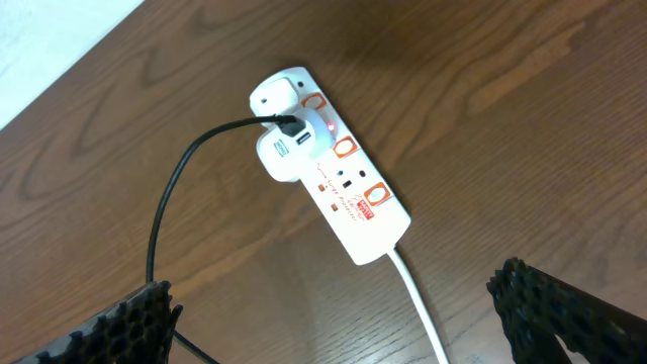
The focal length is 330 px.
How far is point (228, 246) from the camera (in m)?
0.359
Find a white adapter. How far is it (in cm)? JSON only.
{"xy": [319, 157], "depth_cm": 31.2}
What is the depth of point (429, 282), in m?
0.306
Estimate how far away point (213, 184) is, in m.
0.369
